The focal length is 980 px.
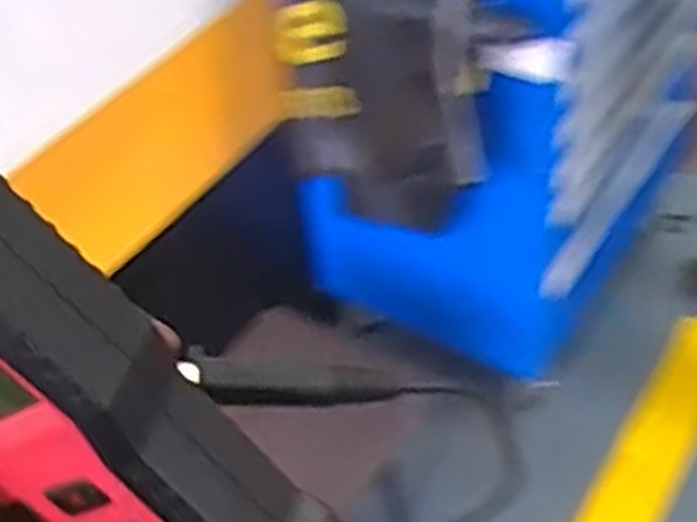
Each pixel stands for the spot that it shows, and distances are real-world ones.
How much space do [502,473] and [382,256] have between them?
1.885 feet

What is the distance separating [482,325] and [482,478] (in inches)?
14.81

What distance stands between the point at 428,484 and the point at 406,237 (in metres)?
0.59

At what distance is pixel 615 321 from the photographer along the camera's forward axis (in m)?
2.11

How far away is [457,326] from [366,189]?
412 mm

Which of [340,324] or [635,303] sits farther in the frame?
[635,303]

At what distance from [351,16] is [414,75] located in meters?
0.11

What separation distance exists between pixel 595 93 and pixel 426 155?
0.26 metres

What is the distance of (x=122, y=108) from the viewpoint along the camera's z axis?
4.128 feet

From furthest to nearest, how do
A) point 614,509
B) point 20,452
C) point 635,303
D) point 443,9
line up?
point 635,303 > point 614,509 > point 443,9 > point 20,452

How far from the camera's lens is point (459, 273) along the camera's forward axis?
1.62 meters

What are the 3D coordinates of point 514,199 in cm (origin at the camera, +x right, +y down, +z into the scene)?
(24.5, -9.2, 145.1)

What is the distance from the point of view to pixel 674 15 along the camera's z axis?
167.9cm

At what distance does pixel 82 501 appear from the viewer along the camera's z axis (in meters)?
0.23

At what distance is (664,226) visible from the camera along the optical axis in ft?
6.78

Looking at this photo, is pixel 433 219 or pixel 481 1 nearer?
pixel 481 1

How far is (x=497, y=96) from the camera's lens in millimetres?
1287

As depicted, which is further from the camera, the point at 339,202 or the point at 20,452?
the point at 339,202

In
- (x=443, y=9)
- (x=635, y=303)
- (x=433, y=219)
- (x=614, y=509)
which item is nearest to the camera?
(x=443, y=9)

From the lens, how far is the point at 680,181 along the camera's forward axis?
2031mm

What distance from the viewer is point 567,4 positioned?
1.24 m

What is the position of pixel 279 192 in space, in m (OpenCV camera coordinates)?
(-0.112, -0.110, 1.570)

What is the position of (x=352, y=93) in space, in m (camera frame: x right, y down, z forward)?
(0.006, -0.235, 1.360)
